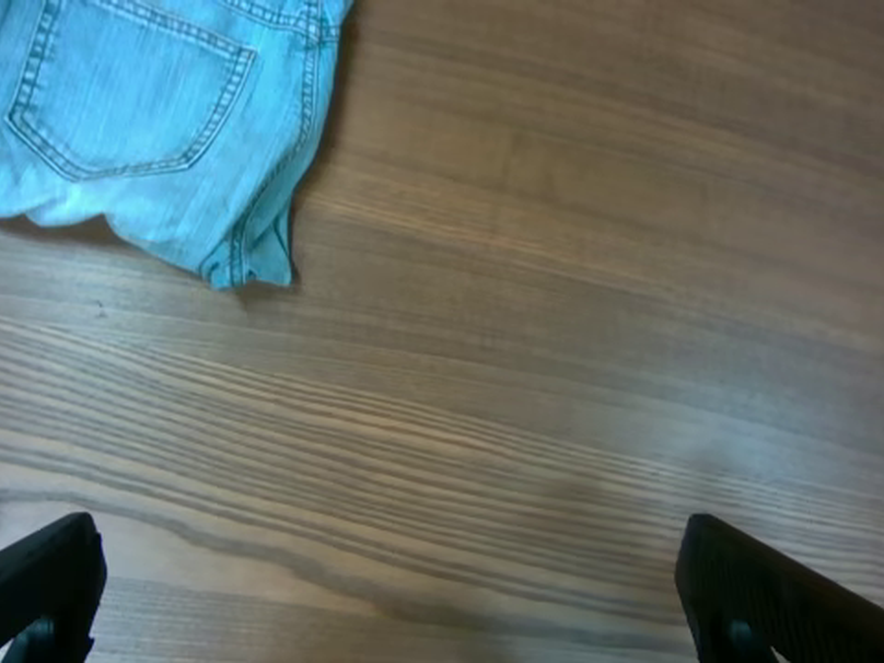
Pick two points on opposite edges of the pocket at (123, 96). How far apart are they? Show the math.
Actual size ≈ 12.2 cm
Edges: (25, 64), (218, 128)
Apparent size = √((218 - 25)² + (128 - 64)²) = 203 px
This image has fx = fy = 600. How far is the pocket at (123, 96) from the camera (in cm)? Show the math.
Depth = focal length · actual size / apparent size = 600 · 12.2 / 203 = 36.1 cm
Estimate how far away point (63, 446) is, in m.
0.390
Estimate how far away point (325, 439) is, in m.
0.418
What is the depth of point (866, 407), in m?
0.493
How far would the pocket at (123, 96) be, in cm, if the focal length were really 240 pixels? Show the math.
Depth = focal length · actual size / apparent size = 240 · 12.2 / 203 = 14.4 cm
